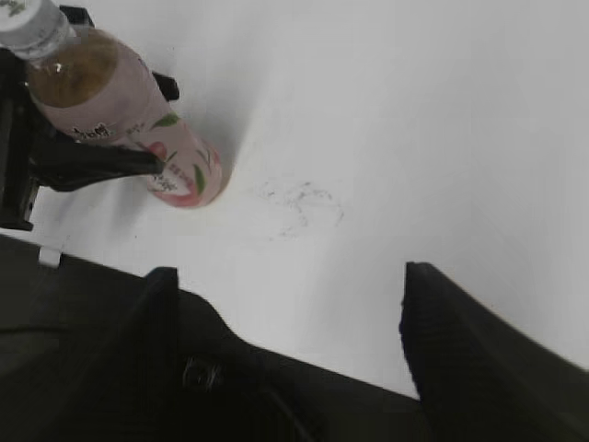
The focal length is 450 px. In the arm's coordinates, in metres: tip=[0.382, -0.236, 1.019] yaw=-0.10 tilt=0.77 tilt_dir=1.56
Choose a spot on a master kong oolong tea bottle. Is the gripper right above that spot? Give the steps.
Master kong oolong tea bottle: pixel (130, 121)
Where the gripper would land: (316, 341)
Gap right in the image: about -0.104 m
Gap up in the image: about 0.121 m
Image right, in the arm's axes = (cos(yaw), sin(yaw)) = (cos(-0.10), sin(-0.10)) = (0.995, -0.100)
Image up, in the arm's axes = (-sin(yaw), cos(yaw)) = (0.100, 0.995)
Move = gap right * image right + gap up * image up = -0.104 * (0.995, -0.100) + 0.121 * (0.100, 0.995) = (-0.091, 0.131) m
Target = tip + move = (0.382, -0.236) + (-0.091, 0.131) = (0.291, -0.105) m
Length of the move = sqrt((-0.091)^2 + 0.131^2) = 0.160 m
Lined up (within 0.02 m)? 0.160 >= 0.02, so no
